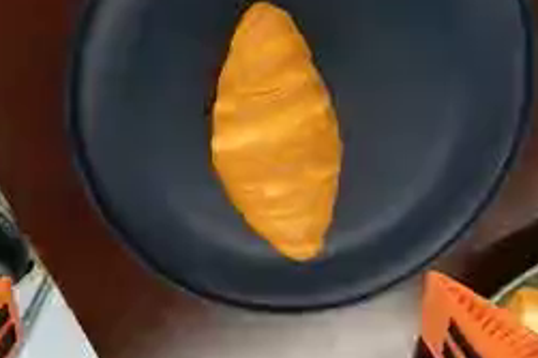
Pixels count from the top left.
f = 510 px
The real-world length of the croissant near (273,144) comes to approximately 11.8 centimetres.
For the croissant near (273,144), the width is 6.4 centimetres.
